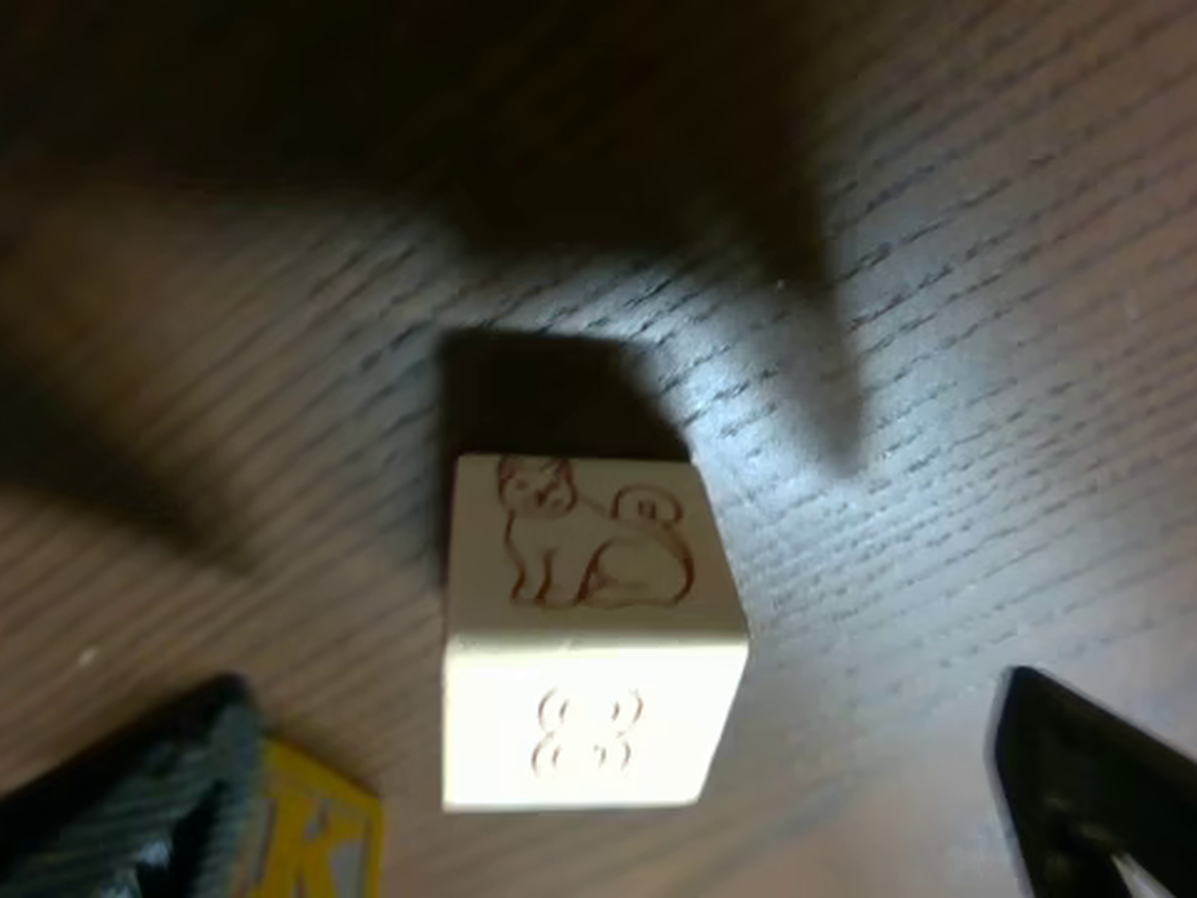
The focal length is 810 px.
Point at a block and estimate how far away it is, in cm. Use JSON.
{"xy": [594, 664], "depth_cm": 7.9}
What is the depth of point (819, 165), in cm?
8.4
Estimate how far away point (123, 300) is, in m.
0.085
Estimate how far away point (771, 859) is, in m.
0.168
